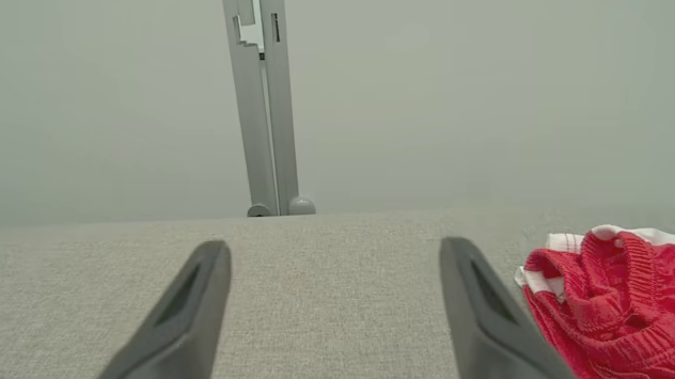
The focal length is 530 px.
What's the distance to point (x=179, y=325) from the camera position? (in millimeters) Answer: 83 millimeters
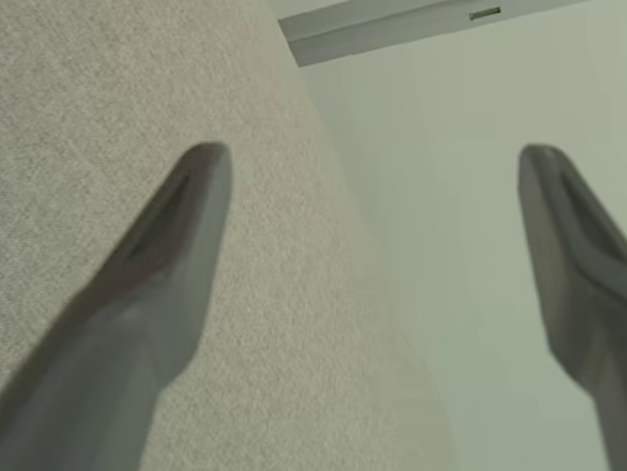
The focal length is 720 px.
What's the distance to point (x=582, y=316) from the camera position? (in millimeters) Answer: 84 millimeters
